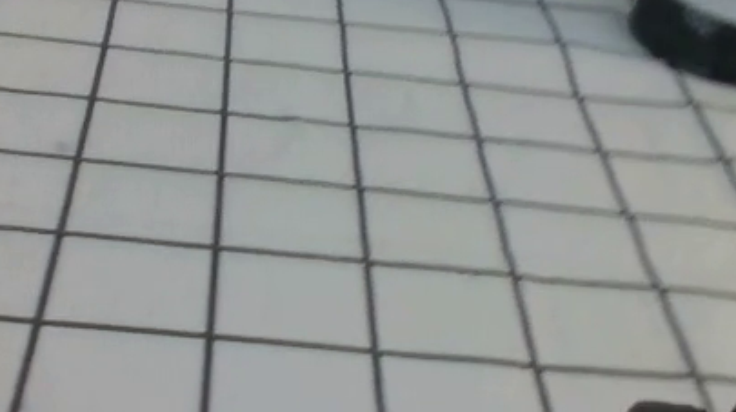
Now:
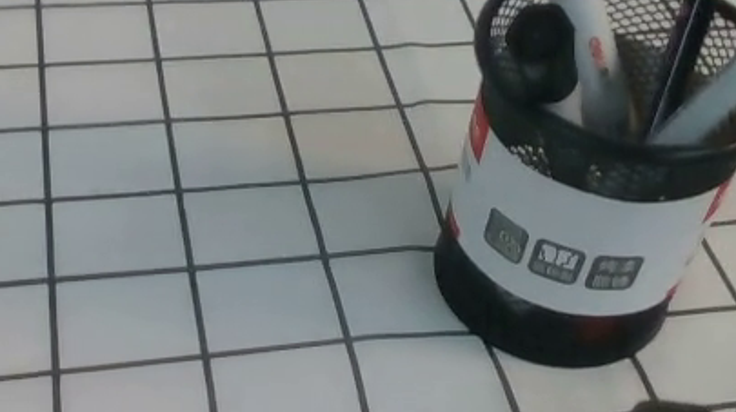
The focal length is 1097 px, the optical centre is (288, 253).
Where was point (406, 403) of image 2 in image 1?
[605, 79]
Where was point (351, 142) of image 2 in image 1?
out of view
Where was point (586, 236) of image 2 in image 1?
out of view
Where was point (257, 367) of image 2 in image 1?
[490, 45]
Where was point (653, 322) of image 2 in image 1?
out of view
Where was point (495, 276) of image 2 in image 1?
out of view
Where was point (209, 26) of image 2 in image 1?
out of view
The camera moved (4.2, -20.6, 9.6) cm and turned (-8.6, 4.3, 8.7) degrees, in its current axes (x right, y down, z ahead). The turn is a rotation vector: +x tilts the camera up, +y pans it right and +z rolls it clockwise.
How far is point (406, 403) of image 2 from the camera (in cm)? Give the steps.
Same point in image 1: (605, 79)
Lens distortion: small
Corrected for the turn = (605, 79) rotated by (8.6, -4.3, -8.7) degrees = (485, -131)
Disparity in y = -131 − 403 = -534 px
Pixels from centre = -131 − 253 = -384 px
Depth = (focal length × move down − pixels from centre × move ahead) / disparity = (1097 × (-20.6) − (-384) × 9.6) / (-534) = (-22598.2 − (-3686.4)) / (-534) = -18911.8 / (-534) = 35.4 cm
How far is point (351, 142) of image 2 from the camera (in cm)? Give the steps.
Same point in image 1: out of view, so can't triangulate
Depth ≈ 44.3 cm
